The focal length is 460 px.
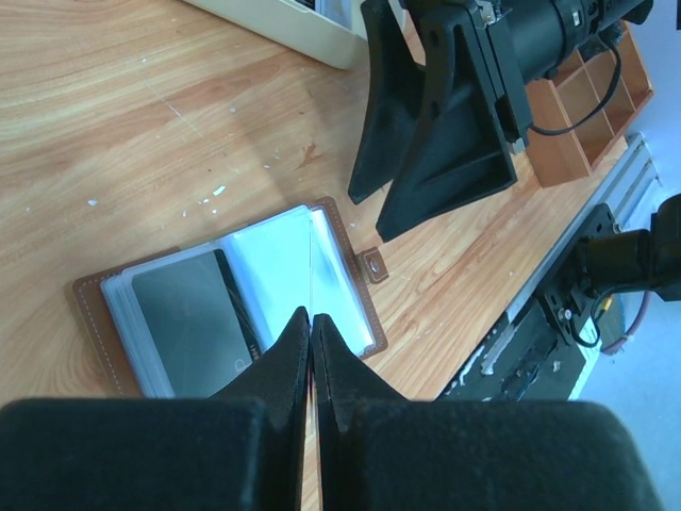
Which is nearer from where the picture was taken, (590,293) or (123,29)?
(123,29)

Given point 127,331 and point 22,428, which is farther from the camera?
point 127,331

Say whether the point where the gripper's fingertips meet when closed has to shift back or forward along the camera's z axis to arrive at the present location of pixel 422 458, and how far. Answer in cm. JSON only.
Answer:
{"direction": "back", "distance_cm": 11.8}

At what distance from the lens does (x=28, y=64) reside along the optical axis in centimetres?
21.8

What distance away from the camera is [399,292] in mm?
346

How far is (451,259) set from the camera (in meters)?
0.389

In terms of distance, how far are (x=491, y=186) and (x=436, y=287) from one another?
129 millimetres

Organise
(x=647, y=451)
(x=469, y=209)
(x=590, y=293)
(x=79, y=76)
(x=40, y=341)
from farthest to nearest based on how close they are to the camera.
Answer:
1. (x=647, y=451)
2. (x=590, y=293)
3. (x=469, y=209)
4. (x=79, y=76)
5. (x=40, y=341)

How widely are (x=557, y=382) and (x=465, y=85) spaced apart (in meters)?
0.336

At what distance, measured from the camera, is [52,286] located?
0.209 m

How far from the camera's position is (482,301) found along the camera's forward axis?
40.5 cm

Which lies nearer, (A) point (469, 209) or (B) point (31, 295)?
(B) point (31, 295)

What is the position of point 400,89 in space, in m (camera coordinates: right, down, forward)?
(0.036, -0.100, 0.280)

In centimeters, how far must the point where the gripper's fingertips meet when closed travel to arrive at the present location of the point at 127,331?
11.6

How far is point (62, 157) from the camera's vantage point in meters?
0.221

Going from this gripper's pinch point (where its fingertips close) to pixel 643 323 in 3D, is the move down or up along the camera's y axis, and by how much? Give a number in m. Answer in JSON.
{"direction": "down", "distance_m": 0.065}

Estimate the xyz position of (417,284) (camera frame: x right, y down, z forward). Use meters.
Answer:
(0.059, 0.023, 0.359)

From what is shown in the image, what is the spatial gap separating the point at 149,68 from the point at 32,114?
0.069 metres

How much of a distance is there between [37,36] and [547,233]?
0.462 m

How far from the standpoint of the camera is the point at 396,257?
13.74 inches

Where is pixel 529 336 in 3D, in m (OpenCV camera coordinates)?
(0.177, 0.077, 0.440)

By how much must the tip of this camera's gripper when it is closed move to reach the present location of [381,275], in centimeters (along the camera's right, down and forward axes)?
(3.3, -0.8, 13.0)

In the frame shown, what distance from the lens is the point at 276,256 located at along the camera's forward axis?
270 mm

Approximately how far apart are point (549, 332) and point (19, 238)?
1.456 feet

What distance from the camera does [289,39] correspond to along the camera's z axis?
0.991 ft

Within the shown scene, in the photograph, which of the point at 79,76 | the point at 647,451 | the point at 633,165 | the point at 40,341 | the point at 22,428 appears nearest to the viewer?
the point at 22,428

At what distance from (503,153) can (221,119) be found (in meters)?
0.164
